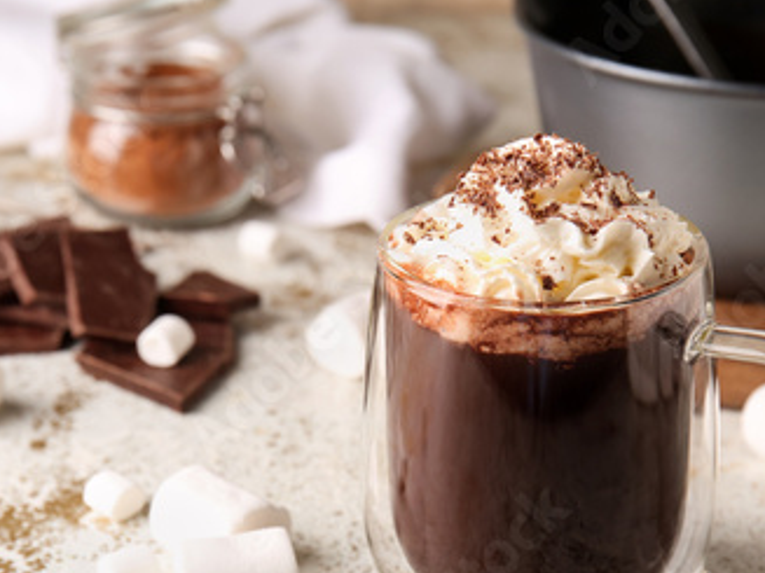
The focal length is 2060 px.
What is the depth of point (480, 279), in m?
0.52
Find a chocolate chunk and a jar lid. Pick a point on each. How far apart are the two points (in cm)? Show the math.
Chocolate chunk: at (160, 377), depth ≈ 68.1 cm
Jar lid: at (143, 8), depth ≈ 79.6 cm
Gap in the image plane ≈ 14.1 cm
Depth gap = 79.6 − 68.1 = 11.5 cm
Total distance = √(gap in the image plane² + depth gap²) = √(14.1² + 11.5²) = 18.2 cm
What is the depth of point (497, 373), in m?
0.52
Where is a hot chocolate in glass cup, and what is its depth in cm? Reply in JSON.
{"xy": [562, 412], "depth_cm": 52.4}
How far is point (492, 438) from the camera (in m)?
0.53
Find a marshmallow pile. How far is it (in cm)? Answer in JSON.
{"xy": [207, 553], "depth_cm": 56.4}
